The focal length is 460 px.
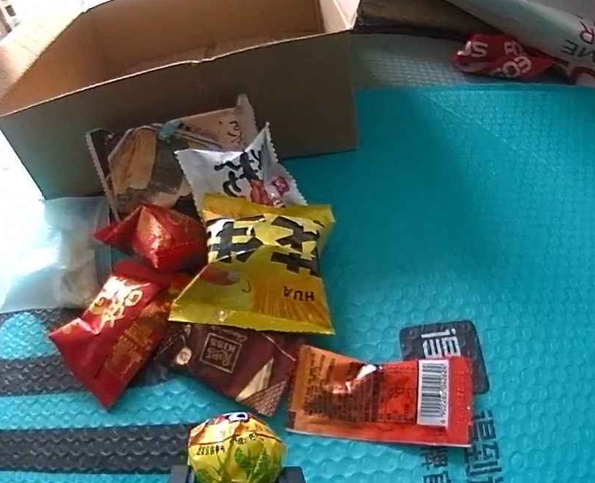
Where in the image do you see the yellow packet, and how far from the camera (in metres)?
(264,267), 0.204 metres

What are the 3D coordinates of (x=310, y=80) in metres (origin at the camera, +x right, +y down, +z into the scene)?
(0.009, -0.095, 0.257)

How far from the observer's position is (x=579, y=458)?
0.517 ft

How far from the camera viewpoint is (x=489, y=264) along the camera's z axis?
230mm

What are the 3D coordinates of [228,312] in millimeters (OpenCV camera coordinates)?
(-31, 31, 201)

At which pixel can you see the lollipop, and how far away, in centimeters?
(236,456), 9.7 centimeters

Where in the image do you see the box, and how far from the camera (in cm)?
(187, 78), 24.4 cm

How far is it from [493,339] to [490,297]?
0.025m

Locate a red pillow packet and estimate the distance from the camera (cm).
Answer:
(116, 330), 20.7 cm

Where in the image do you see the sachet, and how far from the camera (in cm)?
[382,401], 18.1 cm

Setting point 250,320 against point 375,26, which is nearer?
point 250,320

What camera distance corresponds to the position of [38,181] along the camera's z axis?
0.963ft

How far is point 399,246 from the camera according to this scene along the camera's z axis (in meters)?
0.243

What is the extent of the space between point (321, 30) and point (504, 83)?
17.8 cm

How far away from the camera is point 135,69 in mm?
446

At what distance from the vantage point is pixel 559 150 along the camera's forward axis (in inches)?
11.43

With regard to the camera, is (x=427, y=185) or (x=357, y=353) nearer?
(x=357, y=353)

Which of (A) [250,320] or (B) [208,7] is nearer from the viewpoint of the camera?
(A) [250,320]

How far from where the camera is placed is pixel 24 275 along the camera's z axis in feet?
0.829

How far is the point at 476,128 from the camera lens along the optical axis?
31.1 cm

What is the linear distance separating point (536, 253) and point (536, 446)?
110 mm

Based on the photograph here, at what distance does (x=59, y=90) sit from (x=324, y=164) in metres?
0.241

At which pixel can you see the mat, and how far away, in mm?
(579, 271), 224 mm
